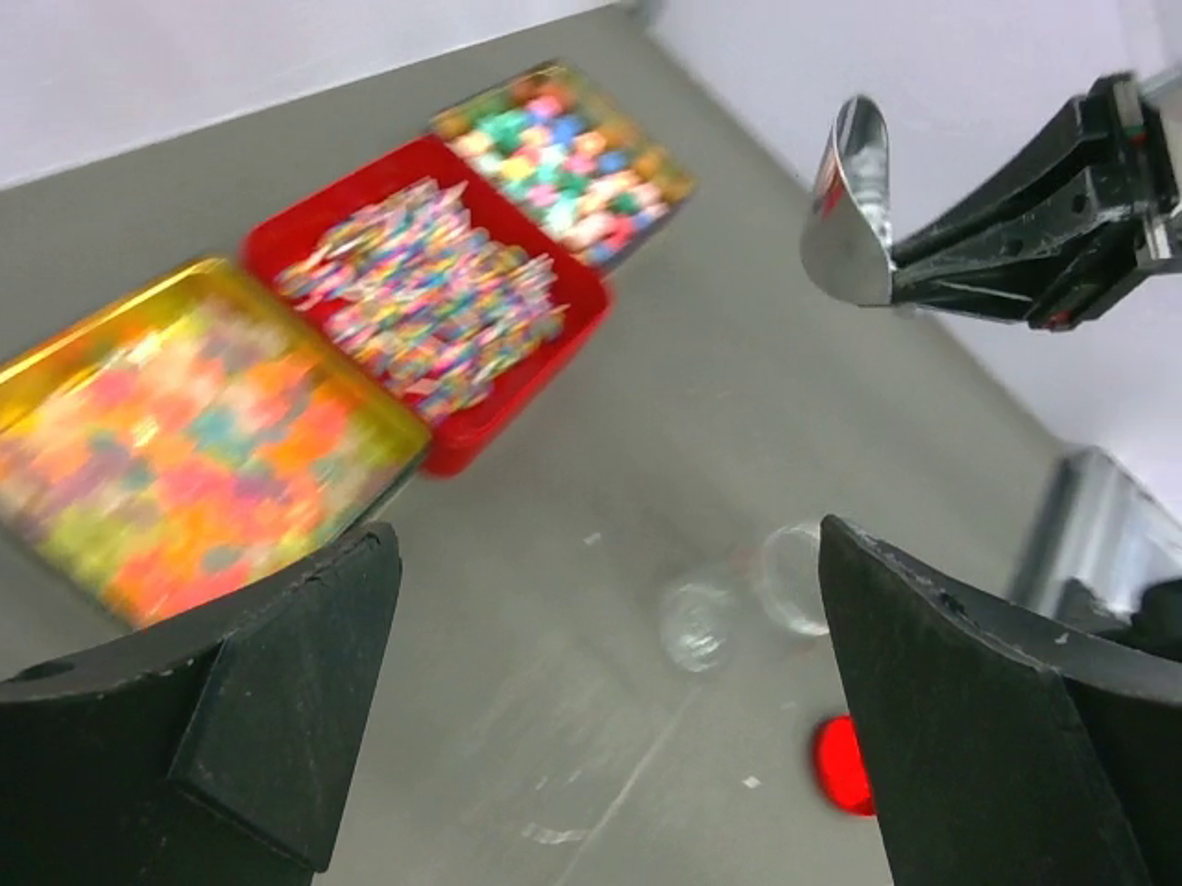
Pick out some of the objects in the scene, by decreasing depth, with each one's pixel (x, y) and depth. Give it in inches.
colorful candy: [434, 309], 19.8 in
red plastic tray: [290, 235], 18.0 in
yellow tray: [388, 431], 17.2 in
colorful candy: [207, 454], 15.7 in

